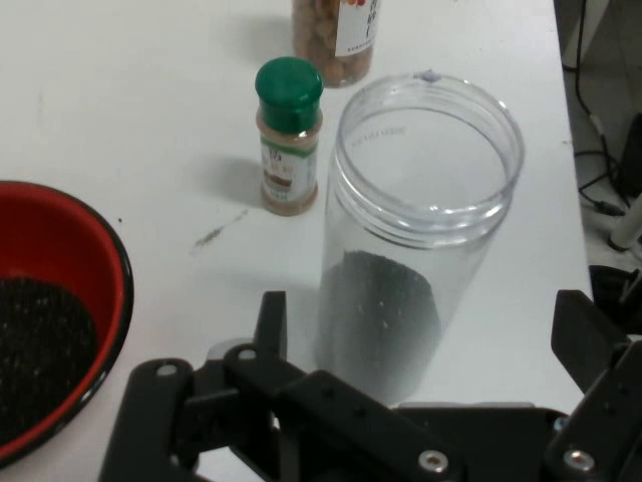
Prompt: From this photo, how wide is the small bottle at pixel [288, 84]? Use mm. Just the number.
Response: 31

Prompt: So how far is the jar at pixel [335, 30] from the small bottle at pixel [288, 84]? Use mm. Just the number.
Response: 122

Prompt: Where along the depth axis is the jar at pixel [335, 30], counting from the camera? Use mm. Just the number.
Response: 418

